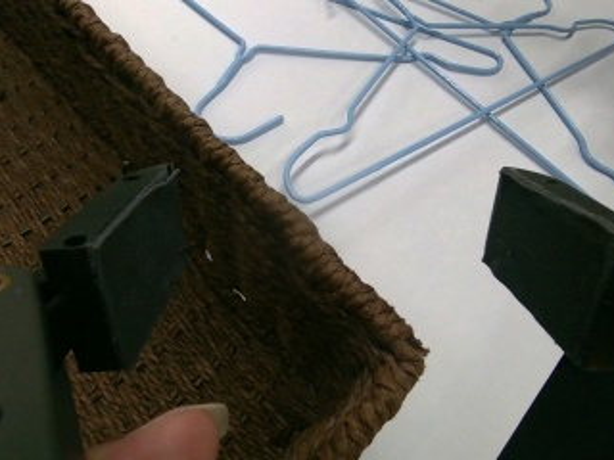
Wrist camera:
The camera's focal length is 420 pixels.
Operator: Given 70 cm, is pixel [325, 56] nearer the camera than that? Write 1 for yes and 0 for no.
Robot: 1
Operator: What is the Euclidean distance between pixel [459, 117] and pixel [586, 253]?
Robot: approx 27.3 cm
Operator: Tell me how far it is between pixel [377, 374] and pixel [188, 365].
Robot: It comes to 13.2 cm.
Operator: which one closer to camera, pixel [119, 328] or pixel [188, 365]?
Robot: Looks like pixel [119, 328].
Operator: Along the camera's optical axis, how much farther is pixel [472, 441] than pixel [586, 253]?
Robot: It's 13.2 cm farther away.
Operator: Length of the straight line joining pixel [325, 56] and pixel [472, 441]?
Robot: About 28.9 cm, straight-line.
Operator: Pixel [377, 374] vs pixel [459, 117]: is the first one farther from the camera? Write 1 for yes and 0 for no.
Robot: 0
